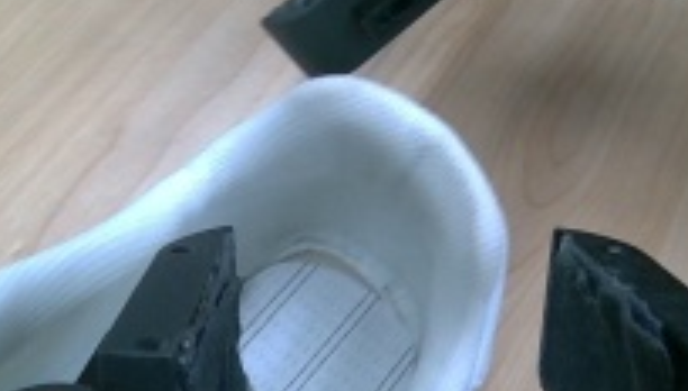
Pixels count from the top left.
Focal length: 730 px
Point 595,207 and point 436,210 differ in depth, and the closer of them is point 436,210.
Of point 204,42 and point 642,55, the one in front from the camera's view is point 204,42.
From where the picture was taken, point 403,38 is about 0.282 m away.
